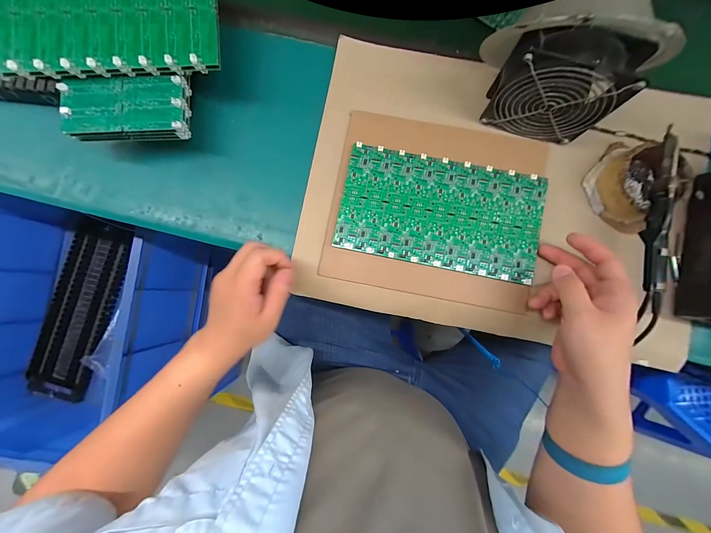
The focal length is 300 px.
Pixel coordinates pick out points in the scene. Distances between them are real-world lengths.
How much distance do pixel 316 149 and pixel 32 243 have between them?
2.612 feet

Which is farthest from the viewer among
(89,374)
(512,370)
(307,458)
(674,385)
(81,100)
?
(89,374)

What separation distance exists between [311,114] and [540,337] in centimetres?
41.0

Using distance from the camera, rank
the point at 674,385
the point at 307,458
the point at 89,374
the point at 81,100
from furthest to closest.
the point at 89,374 → the point at 674,385 → the point at 81,100 → the point at 307,458

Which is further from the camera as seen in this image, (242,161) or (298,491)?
(242,161)

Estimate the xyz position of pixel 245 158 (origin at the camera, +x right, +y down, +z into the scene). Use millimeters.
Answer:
(-147, -145, 404)

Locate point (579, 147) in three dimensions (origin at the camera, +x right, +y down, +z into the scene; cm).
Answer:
(31.5, -16.8, 42.4)

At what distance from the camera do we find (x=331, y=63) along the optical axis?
40.7 cm

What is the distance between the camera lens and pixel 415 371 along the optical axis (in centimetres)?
52.8

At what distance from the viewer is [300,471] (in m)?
0.225

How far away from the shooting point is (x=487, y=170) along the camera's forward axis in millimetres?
380

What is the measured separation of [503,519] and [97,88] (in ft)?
1.976

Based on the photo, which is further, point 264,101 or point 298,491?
point 264,101

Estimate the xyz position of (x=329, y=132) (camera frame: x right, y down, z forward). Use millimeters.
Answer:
(-34, -177, 399)

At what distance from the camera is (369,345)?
1.713ft

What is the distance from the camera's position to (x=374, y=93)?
1.343 ft

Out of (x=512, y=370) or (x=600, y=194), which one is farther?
(x=512, y=370)

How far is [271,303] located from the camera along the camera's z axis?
340 millimetres

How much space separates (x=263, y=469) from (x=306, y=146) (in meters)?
0.357

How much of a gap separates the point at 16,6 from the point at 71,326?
2.354 feet

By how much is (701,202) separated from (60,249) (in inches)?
49.67

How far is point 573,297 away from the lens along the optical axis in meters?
0.297

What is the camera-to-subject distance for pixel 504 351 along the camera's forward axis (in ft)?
1.860
